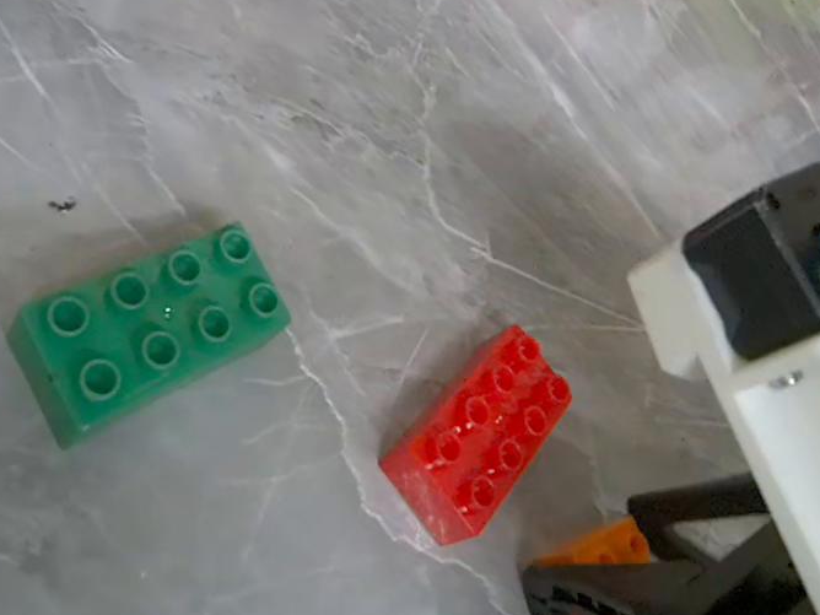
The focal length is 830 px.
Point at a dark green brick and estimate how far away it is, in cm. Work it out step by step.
Position in the image: (149, 330)
Edge pixels: (31, 385), (262, 260)
Apparent size = sqrt((262 - 31)^2 + (385 - 260)^2) = 263 px
True size: about 6.6 cm
Depth = focal length * true size / apparent size = 830 * 6.6 / 263 = 20.8 cm
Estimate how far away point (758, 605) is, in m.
0.199
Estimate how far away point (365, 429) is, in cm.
25.6
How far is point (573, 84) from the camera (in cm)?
38.5
